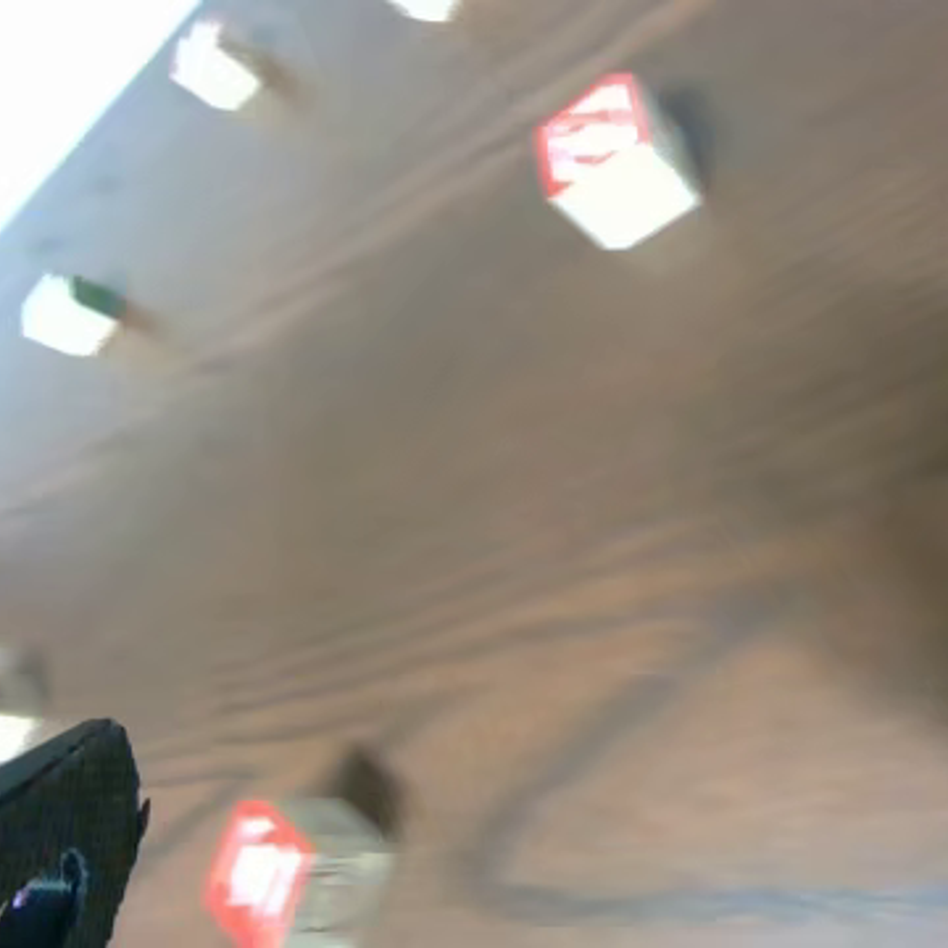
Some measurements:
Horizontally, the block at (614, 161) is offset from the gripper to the right.
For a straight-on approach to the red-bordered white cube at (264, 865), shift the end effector 7 centimetres left and 12 centimetres down.
